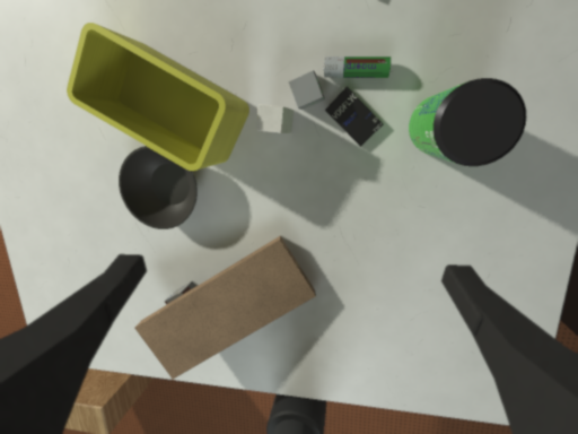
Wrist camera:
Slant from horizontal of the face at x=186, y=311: 12 deg
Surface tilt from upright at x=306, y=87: 90 deg
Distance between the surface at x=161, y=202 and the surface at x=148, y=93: 14.3 cm
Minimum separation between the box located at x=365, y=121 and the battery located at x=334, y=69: 0.8 cm
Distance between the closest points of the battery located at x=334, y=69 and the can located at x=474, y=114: 4.5 cm
